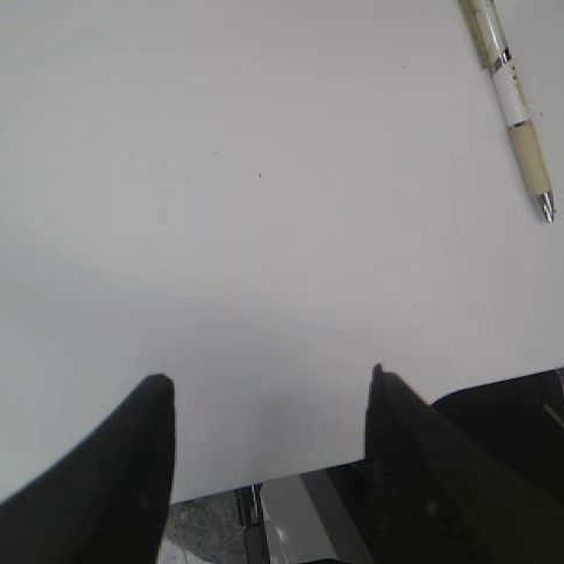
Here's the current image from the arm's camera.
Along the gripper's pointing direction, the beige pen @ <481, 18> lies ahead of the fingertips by 0.233m.
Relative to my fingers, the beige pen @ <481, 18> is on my right.
